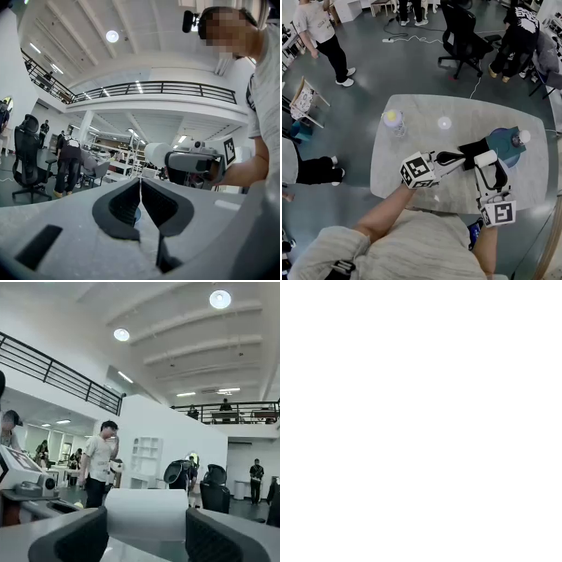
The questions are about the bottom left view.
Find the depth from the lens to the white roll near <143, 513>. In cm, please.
8.2 cm.
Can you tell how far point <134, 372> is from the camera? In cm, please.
663.8 cm.
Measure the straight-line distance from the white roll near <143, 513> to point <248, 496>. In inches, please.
249.7 in.
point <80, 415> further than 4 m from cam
Yes.
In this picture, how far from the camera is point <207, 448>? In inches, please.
140.6 in.
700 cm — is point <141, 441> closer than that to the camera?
Yes.
